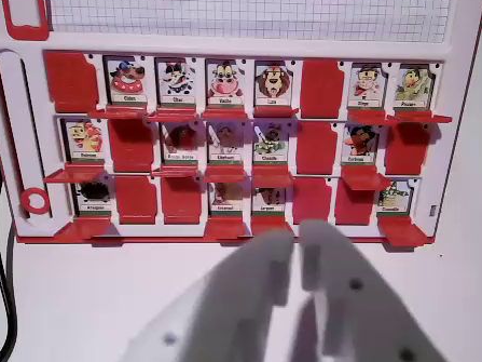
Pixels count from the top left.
Width across the seventh card seen at (369, 84), please.
0.023 m
Checking: how far is the eighth card seen at (413, 84) from my camera right now?
0.250 m
